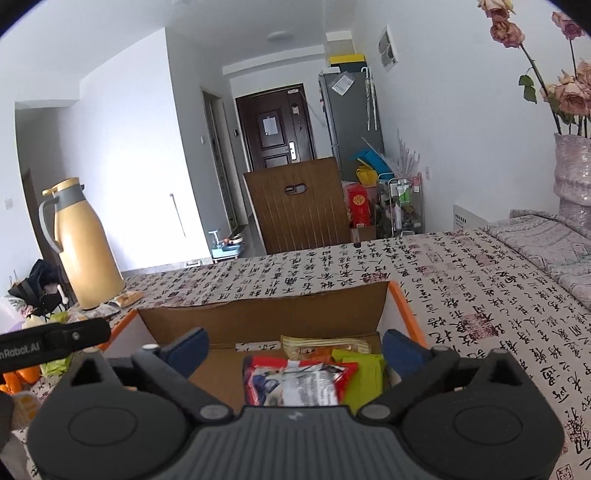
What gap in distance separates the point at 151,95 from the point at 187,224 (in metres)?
1.479

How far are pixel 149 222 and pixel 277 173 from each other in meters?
2.234

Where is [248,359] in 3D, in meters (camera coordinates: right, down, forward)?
(-0.045, 0.086, 0.241)

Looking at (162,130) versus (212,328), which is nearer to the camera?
(212,328)

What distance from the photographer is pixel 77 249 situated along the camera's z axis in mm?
481

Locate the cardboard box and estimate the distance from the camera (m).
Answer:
(258, 318), 0.311 m

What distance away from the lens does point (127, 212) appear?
8.719 ft

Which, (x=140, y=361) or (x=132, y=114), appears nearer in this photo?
(x=140, y=361)

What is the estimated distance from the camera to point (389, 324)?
266 millimetres

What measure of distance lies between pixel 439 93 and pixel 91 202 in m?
3.624

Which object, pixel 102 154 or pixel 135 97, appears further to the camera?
pixel 102 154

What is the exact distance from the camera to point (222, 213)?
3342mm

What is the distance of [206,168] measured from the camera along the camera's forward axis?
2.934 meters

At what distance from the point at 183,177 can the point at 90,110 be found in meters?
1.622

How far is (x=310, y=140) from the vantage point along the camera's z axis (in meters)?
4.331

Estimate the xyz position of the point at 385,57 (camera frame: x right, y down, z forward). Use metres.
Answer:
(0.724, -1.711, 1.677)

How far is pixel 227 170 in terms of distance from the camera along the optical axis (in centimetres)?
377.1

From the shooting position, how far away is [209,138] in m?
3.061
